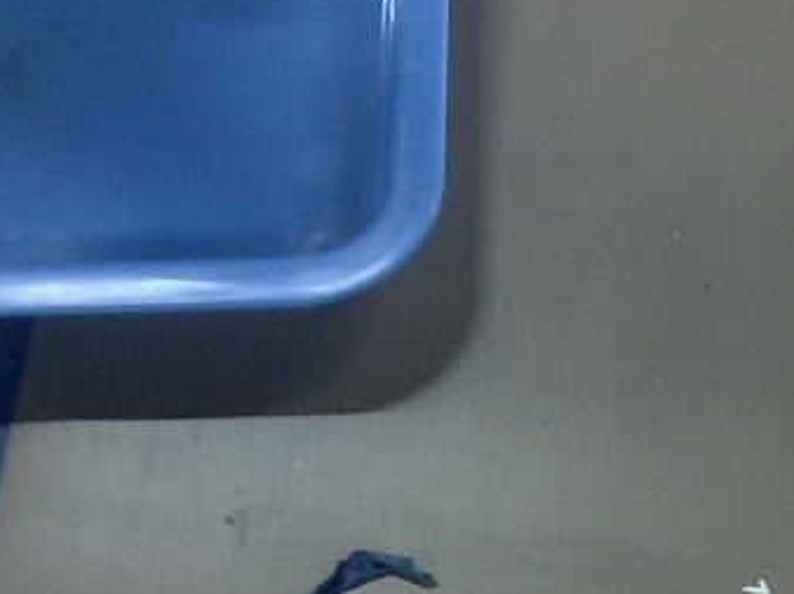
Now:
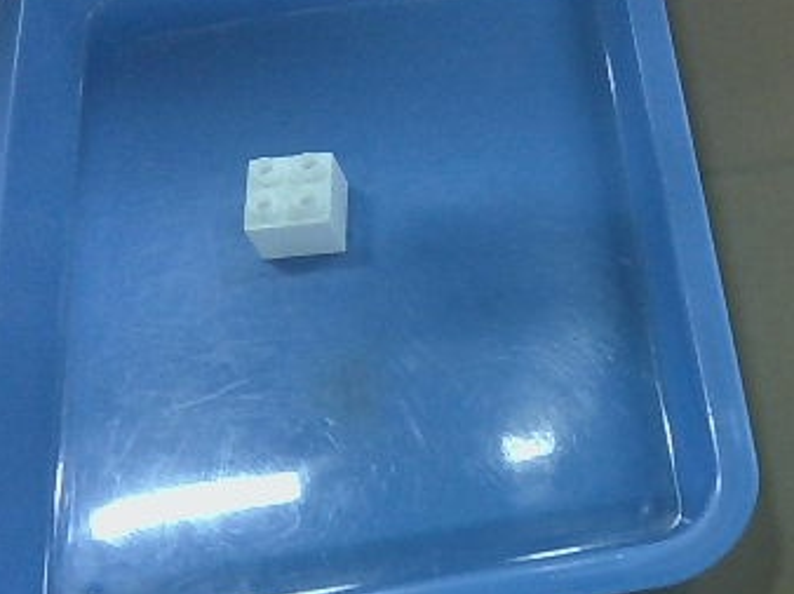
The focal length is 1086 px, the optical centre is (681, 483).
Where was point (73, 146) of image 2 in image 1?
out of view
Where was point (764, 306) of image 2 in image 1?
[520, 48]
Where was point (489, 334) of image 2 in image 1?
[192, 34]
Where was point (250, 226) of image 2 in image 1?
out of view
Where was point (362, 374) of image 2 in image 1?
[31, 58]
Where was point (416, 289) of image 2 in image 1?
out of view
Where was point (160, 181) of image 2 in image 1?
out of view
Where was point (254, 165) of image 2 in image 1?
out of view
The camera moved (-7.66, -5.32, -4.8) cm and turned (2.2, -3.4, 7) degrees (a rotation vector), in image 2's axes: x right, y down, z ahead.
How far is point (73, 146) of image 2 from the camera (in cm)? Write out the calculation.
Same point in image 1: out of view, so can't triangulate
Depth by eye: about 44.2 cm
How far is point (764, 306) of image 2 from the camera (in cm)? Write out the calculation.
Same point in image 1: (520, 48)
Lens distortion: small
Corrected for the turn = (520, 48) rotated by (-2.2, 3.4, -7) degrees = (539, 117)
Disparity in x = 539 - 764 = -225 px
Pixels from centre = 539 - 681 = -142 px
Depth = (focal length * move right - pixels from centre * move ahead) / disparity = (1086 * (-7.66) - (-142) * (-4.8)) / (-225) = (-8318.76 - 681.6) / (-225) = -9000.36 / (-225) = 40.0 cm
